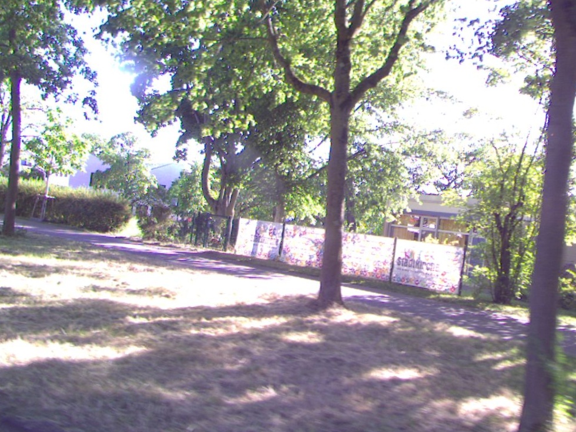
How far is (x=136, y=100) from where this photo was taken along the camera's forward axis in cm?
2876

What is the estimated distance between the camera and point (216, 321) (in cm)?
862

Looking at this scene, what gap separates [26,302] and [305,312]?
13.5ft

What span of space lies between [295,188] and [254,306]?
41.5 ft

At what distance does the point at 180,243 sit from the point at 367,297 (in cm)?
1405

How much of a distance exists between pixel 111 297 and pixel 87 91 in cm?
1283

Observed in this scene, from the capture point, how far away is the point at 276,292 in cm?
1209

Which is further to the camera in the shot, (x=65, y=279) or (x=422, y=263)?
(x=422, y=263)

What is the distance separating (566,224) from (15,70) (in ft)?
55.9

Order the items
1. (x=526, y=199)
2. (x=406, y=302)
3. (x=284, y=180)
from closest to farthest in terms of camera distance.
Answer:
(x=406, y=302)
(x=526, y=199)
(x=284, y=180)

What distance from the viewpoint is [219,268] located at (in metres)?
17.8

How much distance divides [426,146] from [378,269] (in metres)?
5.78

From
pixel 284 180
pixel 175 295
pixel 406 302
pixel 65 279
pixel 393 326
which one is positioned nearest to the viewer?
pixel 393 326

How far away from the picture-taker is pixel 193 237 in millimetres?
28047

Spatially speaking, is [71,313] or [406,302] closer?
[71,313]

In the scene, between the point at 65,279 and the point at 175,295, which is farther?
the point at 65,279

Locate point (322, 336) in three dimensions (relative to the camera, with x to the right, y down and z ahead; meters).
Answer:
(0.50, 1.65, 8.19)

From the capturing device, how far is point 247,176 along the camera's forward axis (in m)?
25.5

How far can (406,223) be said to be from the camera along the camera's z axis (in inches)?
1062

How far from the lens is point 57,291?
9.52m

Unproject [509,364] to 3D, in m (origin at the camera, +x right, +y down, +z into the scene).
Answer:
(3.00, 1.95, 7.47)

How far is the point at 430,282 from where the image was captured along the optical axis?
1750 cm

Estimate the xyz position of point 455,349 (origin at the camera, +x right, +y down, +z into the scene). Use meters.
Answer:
(2.46, 1.89, 8.22)
